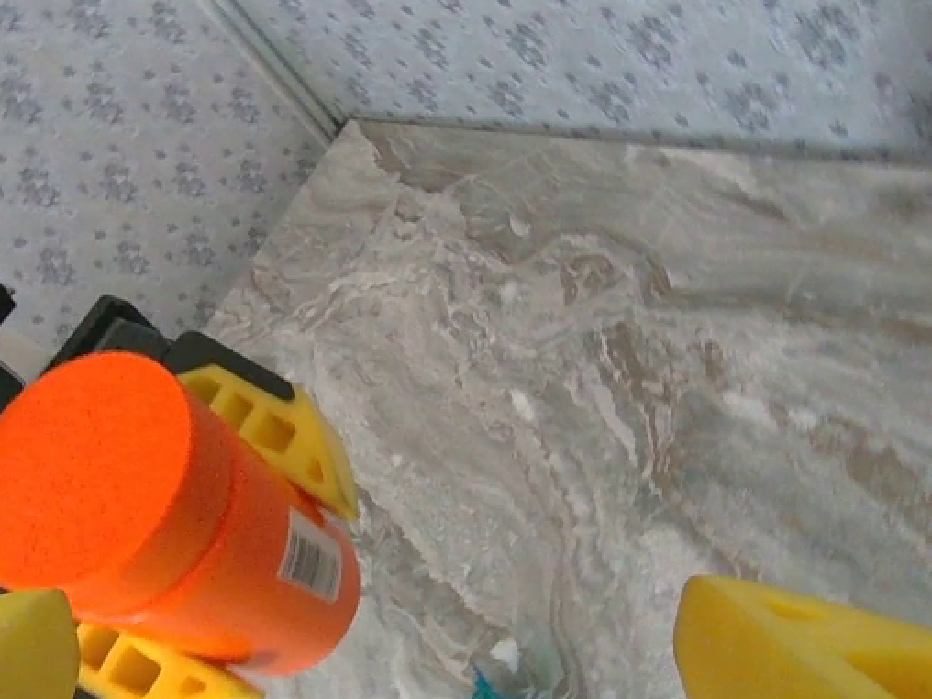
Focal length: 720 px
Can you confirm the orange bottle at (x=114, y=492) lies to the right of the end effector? nope
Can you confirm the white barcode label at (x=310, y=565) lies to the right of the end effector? nope
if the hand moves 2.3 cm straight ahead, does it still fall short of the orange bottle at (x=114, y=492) yep
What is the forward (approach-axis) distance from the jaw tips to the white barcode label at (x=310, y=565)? 7.0 cm from the fingertips.
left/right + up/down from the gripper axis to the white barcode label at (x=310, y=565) Go 1.5 cm to the left and 5.5 cm down.
